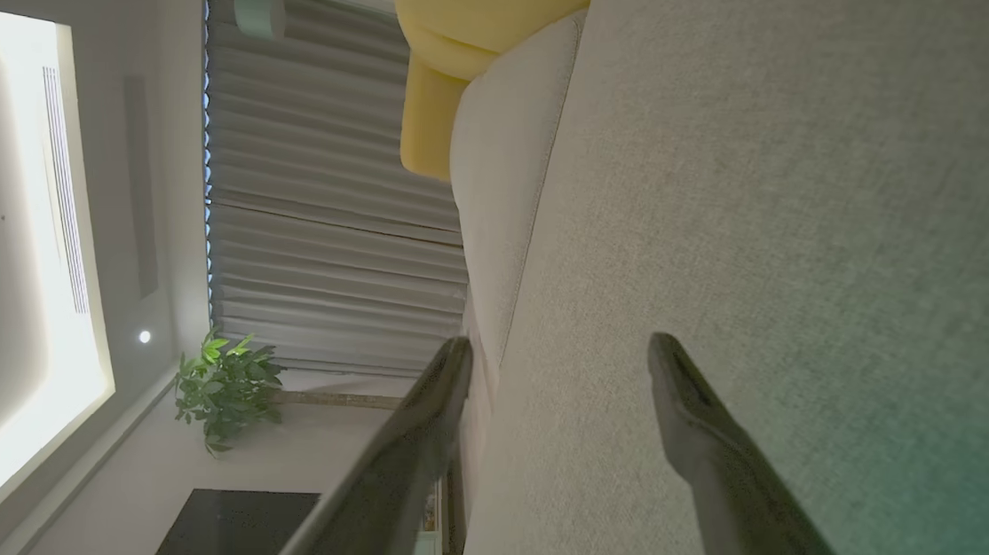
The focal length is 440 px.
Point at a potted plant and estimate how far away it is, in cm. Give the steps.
Pixel: (225, 386)
Edges: (203, 342), (247, 426)
Apparent size = sqrt((247 - 203)^2 + (426 - 342)^2) = 95 px
Actual size ≈ 67.4 cm
Distance = focal length * actual size / apparent size = 440 * 67.4 / 95 = 312.2 cm
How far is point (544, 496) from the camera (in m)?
0.26
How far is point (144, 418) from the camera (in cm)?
299.3
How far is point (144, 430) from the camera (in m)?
2.91
